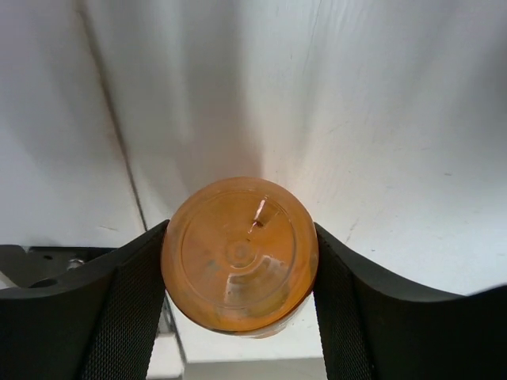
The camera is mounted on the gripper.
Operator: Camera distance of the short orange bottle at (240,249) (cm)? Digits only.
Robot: 11.7
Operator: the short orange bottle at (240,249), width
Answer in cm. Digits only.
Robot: 5.8
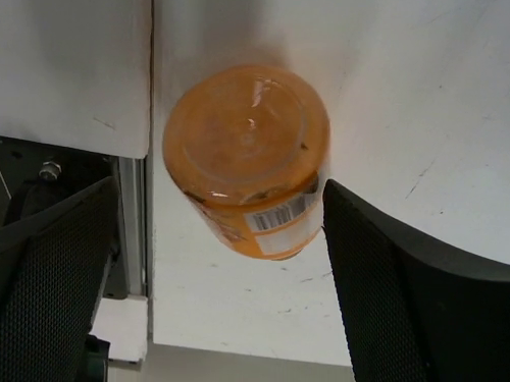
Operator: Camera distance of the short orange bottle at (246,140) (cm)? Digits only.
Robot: 15.2
